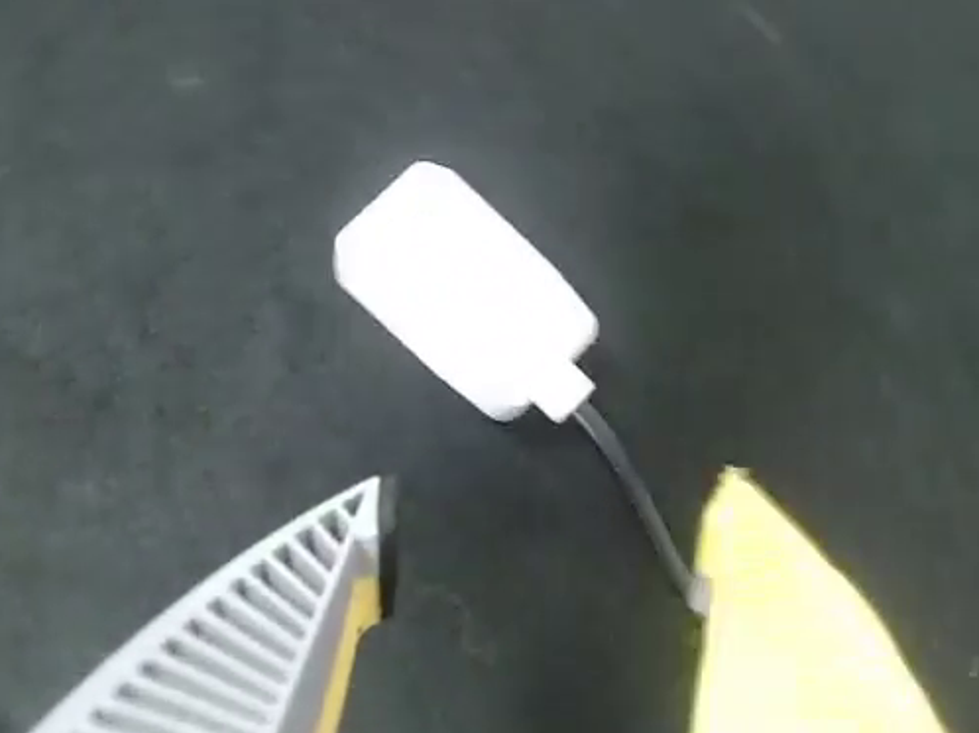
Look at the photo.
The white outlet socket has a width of 0.034 m.
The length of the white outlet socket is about 0.061 m.
